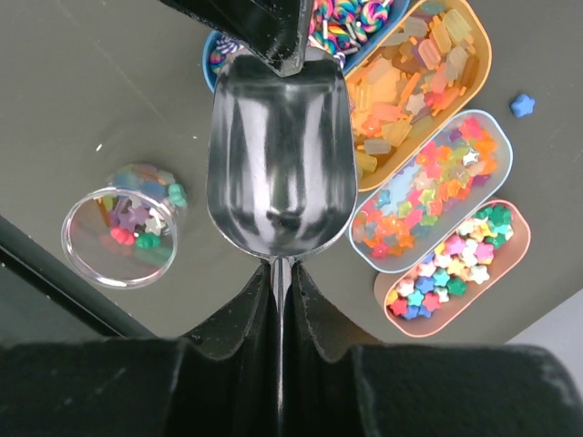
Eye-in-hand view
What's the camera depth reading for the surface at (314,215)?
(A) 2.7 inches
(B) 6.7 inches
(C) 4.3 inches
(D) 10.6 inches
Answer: C
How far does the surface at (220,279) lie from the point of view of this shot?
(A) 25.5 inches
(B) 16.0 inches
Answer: B
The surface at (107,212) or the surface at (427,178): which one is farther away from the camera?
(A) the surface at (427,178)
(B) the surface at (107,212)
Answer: A
